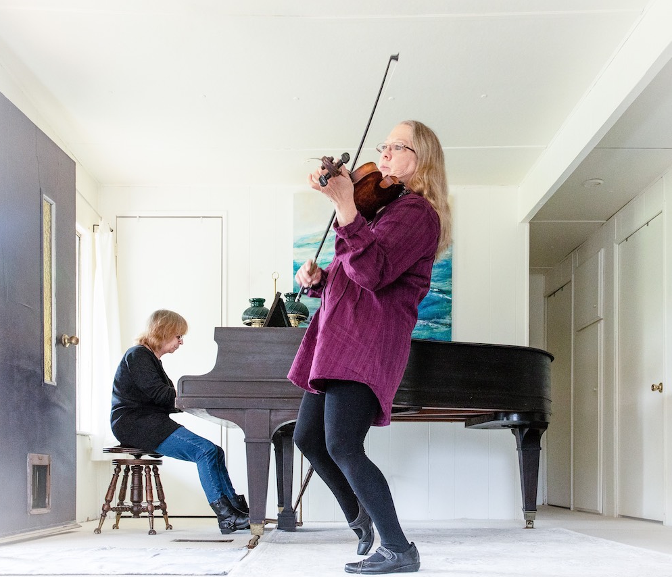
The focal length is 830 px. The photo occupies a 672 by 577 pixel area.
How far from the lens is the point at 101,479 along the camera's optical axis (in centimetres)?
546

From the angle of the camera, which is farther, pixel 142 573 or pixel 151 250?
pixel 151 250

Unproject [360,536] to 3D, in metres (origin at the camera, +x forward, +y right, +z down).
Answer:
(2.55, 0.08, 0.77)

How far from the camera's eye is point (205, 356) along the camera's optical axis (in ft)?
18.7

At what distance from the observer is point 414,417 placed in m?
4.29

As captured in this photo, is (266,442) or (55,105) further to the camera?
(55,105)

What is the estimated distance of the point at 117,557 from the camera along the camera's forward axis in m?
2.80

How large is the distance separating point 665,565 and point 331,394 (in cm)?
126

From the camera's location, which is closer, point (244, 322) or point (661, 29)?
point (661, 29)

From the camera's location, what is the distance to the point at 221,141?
502cm

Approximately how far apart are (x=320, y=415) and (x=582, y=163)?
3413 mm

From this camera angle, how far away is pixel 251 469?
10.3 feet

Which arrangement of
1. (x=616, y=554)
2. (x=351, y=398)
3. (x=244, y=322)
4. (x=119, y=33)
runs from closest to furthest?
1. (x=351, y=398)
2. (x=616, y=554)
3. (x=119, y=33)
4. (x=244, y=322)

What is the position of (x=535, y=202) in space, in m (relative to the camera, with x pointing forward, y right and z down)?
(5.35, 1.30, -0.56)

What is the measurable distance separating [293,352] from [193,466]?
267cm

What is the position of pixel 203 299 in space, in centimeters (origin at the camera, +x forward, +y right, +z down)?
(577, -93, 8)

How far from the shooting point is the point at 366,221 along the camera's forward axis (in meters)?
2.28

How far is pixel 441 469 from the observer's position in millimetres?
5672

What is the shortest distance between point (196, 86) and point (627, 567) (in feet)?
9.80

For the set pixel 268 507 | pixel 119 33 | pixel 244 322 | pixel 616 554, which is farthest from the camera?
pixel 268 507

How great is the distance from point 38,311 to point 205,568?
147 centimetres

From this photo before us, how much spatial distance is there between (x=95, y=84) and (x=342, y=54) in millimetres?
1284

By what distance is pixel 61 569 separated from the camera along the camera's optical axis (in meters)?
2.47
